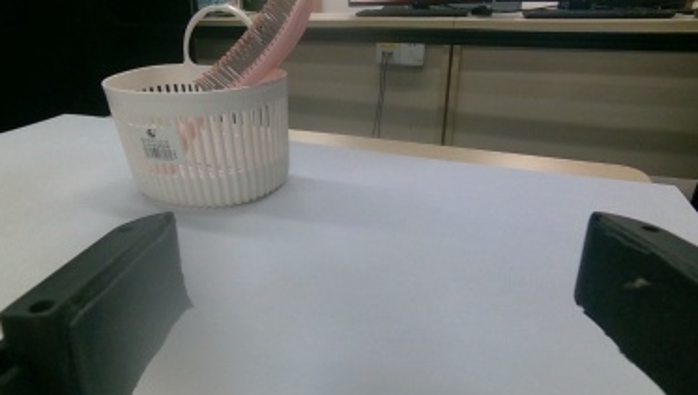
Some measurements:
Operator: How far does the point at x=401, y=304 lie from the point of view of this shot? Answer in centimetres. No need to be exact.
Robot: about 24 centimetres
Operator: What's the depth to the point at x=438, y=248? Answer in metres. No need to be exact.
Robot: about 0.29 metres
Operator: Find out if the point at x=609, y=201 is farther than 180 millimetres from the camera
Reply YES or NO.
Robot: YES
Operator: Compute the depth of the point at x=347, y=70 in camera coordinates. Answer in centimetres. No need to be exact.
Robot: about 154 centimetres
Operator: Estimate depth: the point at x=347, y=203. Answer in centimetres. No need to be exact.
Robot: about 35 centimetres
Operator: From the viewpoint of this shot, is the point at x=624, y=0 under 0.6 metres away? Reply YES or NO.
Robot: NO
